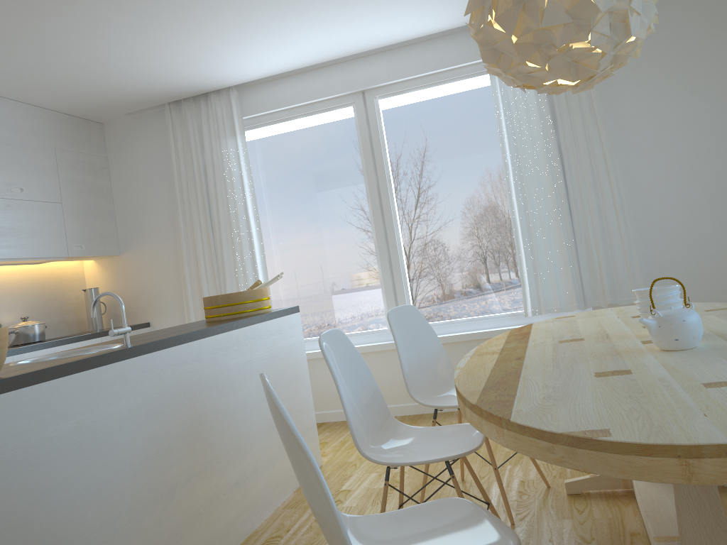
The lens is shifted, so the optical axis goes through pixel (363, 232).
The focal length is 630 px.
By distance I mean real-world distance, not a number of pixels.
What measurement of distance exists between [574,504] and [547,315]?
1930 millimetres

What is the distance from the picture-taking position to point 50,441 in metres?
1.86

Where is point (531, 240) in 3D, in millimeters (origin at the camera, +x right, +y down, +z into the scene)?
(1162, 56, 4347)

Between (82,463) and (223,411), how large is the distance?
86 centimetres

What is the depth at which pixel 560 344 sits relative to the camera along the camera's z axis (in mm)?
2236

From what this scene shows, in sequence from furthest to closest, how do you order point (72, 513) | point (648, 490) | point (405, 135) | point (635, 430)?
point (405, 135)
point (648, 490)
point (72, 513)
point (635, 430)

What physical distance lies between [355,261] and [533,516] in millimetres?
2596

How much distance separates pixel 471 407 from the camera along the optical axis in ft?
5.17

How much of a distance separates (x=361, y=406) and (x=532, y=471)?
49.9 inches

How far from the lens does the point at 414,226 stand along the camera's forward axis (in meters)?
4.73

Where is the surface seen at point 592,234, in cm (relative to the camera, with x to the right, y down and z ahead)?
(153, 1, 420)

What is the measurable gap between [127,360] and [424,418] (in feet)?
8.82

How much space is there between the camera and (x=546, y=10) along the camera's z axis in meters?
1.90

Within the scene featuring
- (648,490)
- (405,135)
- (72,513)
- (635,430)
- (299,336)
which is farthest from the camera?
(405,135)

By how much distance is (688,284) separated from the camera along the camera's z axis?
4105 millimetres

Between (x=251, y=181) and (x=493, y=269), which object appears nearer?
(x=493, y=269)

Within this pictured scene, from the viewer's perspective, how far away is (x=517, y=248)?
14.4ft

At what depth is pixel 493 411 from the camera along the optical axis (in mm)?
1446

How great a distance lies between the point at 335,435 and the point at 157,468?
220 centimetres

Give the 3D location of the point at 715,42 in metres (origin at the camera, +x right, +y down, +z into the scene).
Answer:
(2.28, -1.24, 4.08)

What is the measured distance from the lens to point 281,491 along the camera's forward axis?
3185mm

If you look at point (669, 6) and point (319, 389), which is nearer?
point (669, 6)

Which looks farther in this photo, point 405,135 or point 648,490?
point 405,135
